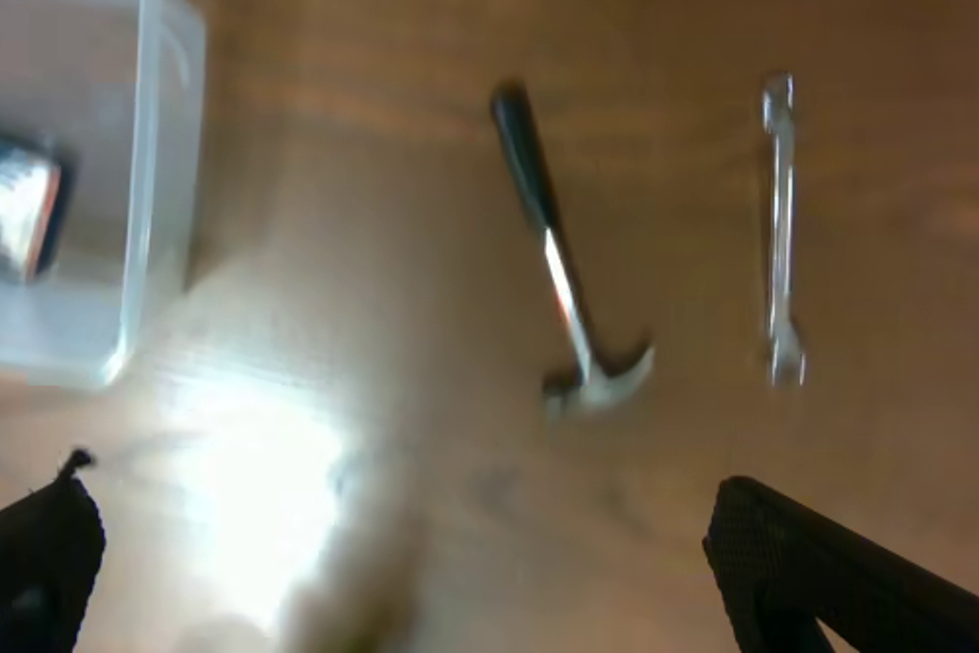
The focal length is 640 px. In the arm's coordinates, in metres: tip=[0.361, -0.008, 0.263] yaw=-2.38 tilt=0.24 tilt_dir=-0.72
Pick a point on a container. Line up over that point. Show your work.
Container: at (36, 32)
Where the gripper would land: (413, 267)
Offset right in the image ≈ -0.206 m
Offset up in the image ≈ 0.129 m
Image right, in the arm's axes = (cos(yaw), sin(yaw)) = (cos(-2.38), sin(-2.38)) = (-0.724, -0.690)
Image up, in the arm's axes = (-sin(yaw), cos(yaw)) = (0.690, -0.724)
Move = offset right × image right + offset up × image up = -0.206 × (-0.724, -0.690) + 0.129 × (0.690, -0.724) = (0.238, 0.049) m
New position = tip + move = (0.361, -0.008) + (0.238, 0.049) = (0.599, 0.041) m
Length of the move = √(0.238² + 0.049²) = 0.243 m
Already lined up (within 0.02 m)? 0.243 ≥ 0.02, so no
